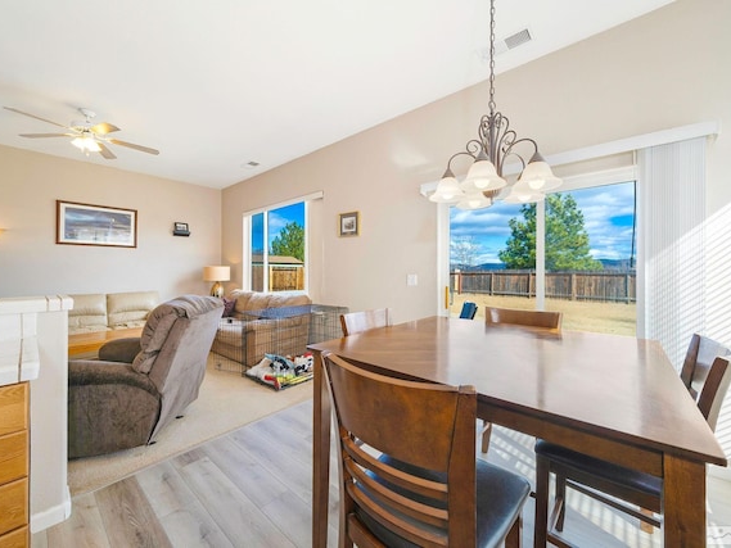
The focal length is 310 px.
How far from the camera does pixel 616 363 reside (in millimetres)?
1066

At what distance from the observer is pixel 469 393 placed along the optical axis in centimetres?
61

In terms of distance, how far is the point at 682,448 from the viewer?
1.84ft

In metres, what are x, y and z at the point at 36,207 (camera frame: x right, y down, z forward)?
(-4.54, -0.92, 4.40)

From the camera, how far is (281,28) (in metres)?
2.14

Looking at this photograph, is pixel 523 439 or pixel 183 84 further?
pixel 183 84

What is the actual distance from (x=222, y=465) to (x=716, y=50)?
387 cm

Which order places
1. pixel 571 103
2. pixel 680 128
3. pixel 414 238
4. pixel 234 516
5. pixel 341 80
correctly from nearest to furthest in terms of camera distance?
pixel 234 516 < pixel 680 128 < pixel 571 103 < pixel 341 80 < pixel 414 238

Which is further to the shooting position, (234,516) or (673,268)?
(673,268)

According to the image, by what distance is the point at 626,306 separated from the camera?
84.4 inches

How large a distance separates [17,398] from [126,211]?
16.7 feet

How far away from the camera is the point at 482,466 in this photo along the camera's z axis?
1.03 metres

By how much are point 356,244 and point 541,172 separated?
2547 millimetres

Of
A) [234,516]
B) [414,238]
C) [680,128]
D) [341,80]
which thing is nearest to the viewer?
[234,516]

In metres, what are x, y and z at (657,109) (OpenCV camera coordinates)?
(1.88, -1.06, 1.93)

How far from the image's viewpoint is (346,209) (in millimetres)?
3888

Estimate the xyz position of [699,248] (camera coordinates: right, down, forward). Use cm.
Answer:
(199, -15, 178)

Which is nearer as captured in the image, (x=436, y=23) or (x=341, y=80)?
(x=436, y=23)

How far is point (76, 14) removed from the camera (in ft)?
6.67

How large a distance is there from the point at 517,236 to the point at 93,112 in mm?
4376

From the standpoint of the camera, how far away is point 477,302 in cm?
288

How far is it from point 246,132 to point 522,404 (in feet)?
13.3

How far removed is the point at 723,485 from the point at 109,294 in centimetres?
677
